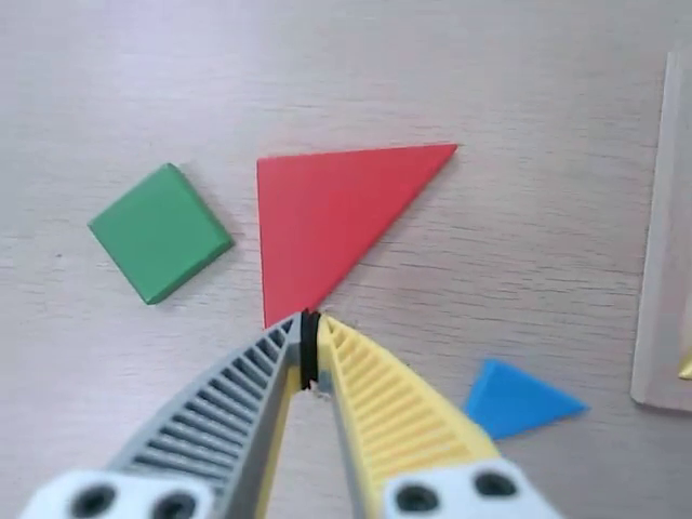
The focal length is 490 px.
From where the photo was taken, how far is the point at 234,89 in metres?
0.179

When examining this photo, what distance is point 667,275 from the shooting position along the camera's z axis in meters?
0.167

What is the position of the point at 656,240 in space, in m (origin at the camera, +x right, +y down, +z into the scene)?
(0.110, -0.004, 0.168)

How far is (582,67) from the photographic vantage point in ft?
0.570

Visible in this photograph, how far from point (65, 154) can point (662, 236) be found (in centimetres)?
21.2

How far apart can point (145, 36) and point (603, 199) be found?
174 millimetres

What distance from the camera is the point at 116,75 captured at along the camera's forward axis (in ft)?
0.595

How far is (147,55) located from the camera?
0.594 feet

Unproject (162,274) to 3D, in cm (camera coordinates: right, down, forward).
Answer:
(-5.9, 0.7, 16.9)

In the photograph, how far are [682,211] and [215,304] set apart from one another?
0.164 meters

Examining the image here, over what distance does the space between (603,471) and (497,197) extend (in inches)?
3.99

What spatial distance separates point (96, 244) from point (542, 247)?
0.158 m

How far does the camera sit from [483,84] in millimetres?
174

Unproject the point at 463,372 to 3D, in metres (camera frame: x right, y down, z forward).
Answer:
(0.045, 0.041, 0.171)

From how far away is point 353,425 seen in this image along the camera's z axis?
92 mm

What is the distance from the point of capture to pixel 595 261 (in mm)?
171

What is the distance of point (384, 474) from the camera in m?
0.080

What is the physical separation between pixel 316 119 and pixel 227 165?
1.42 inches

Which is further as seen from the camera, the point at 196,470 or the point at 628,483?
the point at 628,483

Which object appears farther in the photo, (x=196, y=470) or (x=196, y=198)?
(x=196, y=198)
